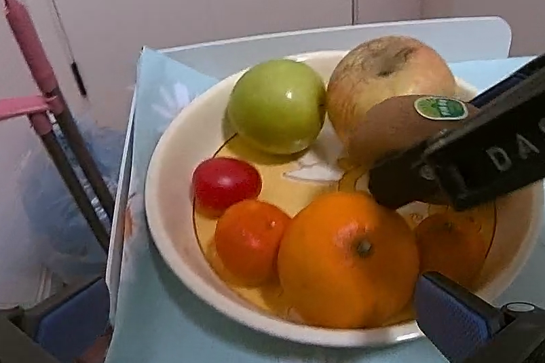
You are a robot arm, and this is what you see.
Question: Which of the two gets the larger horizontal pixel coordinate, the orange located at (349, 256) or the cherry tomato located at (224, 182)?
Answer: the orange

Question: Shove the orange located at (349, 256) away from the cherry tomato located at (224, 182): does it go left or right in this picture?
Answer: right

